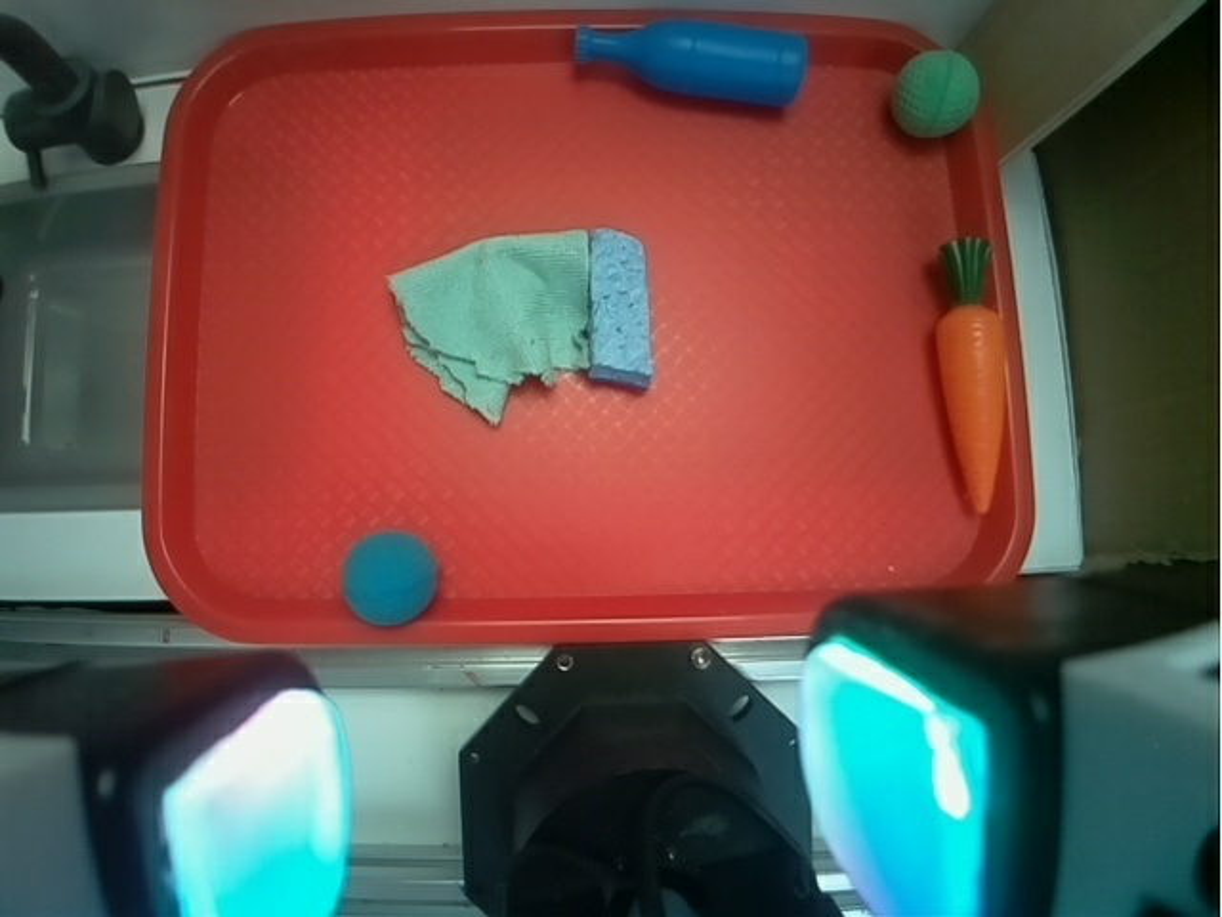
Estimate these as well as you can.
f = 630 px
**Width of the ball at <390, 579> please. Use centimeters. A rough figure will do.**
4

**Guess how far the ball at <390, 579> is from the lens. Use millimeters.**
274

